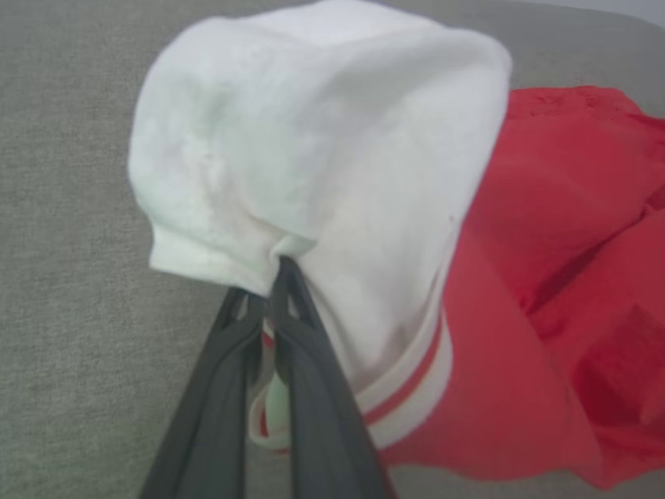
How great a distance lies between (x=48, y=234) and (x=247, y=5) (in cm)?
23.6

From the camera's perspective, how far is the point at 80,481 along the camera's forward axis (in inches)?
5.15

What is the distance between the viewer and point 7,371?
0.444ft

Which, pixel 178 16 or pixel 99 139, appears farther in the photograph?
pixel 178 16

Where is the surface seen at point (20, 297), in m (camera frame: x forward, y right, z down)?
(0.147, -0.134, 0.021)

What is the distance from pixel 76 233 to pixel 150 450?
102mm

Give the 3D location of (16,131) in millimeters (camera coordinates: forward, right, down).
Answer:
(180, -169, -63)

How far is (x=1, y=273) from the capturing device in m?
0.148

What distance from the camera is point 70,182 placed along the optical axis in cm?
17.6

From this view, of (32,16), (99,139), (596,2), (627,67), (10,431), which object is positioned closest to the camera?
(10,431)

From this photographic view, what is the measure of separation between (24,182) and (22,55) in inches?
4.14

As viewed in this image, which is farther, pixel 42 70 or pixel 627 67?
pixel 627 67

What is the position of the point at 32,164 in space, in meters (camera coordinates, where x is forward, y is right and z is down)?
(0.175, -0.154, -0.044)

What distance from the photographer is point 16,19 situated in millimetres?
225

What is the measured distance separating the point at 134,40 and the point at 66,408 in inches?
9.06

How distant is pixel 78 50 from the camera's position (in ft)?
0.724

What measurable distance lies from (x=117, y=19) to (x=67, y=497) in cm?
28.6

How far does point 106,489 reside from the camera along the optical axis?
0.133 metres

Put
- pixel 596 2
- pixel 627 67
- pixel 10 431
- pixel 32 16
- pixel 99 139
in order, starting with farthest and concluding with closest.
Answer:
pixel 596 2
pixel 627 67
pixel 32 16
pixel 99 139
pixel 10 431

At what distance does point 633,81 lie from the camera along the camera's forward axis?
15.32 inches

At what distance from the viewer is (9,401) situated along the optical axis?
132 millimetres

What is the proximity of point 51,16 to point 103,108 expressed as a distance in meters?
0.108
